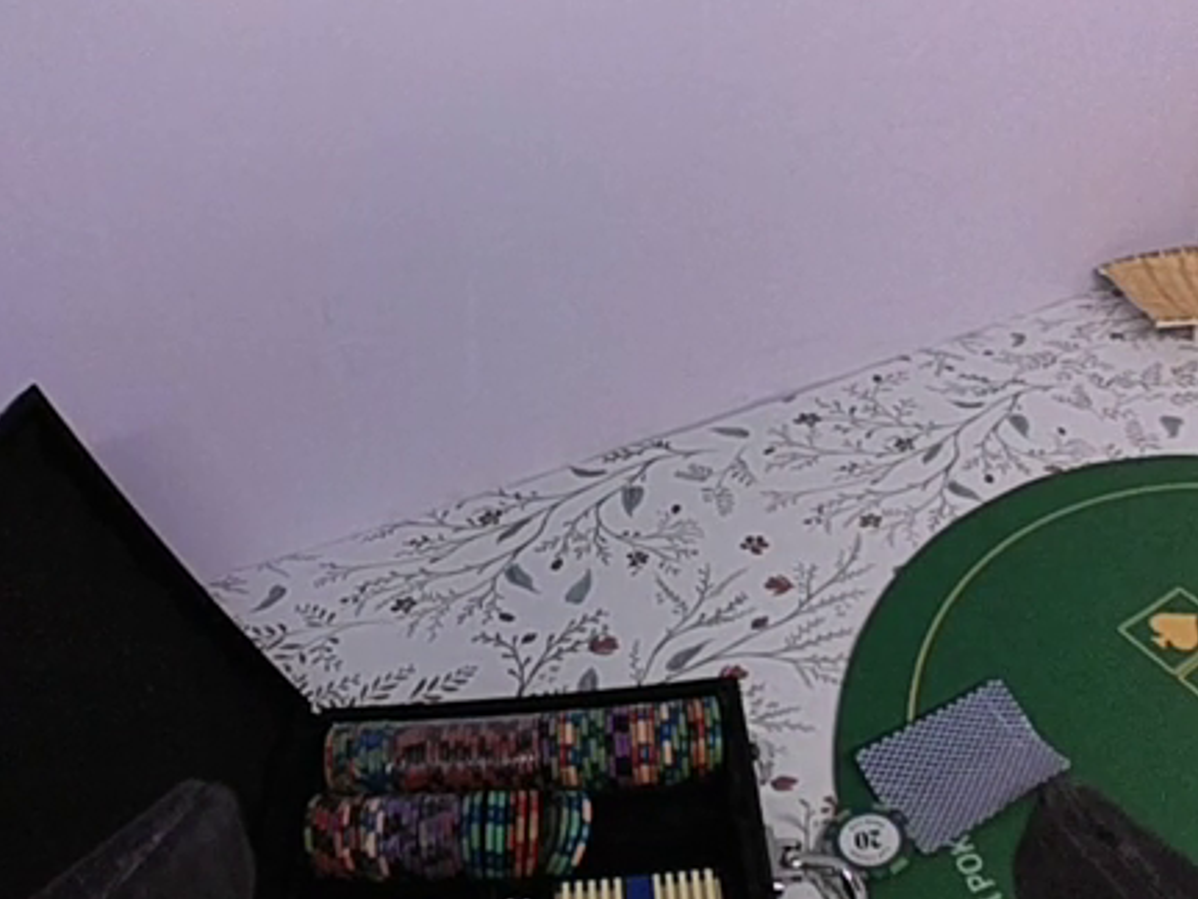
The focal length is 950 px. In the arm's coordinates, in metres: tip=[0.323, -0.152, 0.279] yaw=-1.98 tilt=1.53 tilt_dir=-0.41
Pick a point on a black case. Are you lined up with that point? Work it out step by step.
Black case: at (23, 670)
Going straight down, the gripper lands: below the image
Offset right in the image ~ -0.230 m
Offset up in the image ~ 0.139 m
Image right, in the arm's axes = (cos(yaw), sin(yaw)) = (cos(-1.98), sin(-1.98)) = (-0.398, -0.917)
Image up, in the arm's axes = (-sin(yaw), cos(yaw)) = (0.917, -0.398)
Move = offset right * image right + offset up * image up = -0.230 * (-0.398, -0.917) + 0.139 * (0.917, -0.398) = (0.219, 0.156) m
Target = tip + move = (0.323, -0.152) + (0.219, 0.156) = (0.542, 0.004) m
Distance to move = sqrt(0.219**2 + 0.156**2) = 0.269 m
Lined up (within 0.02 m)? 0.269 >= 0.02, so no
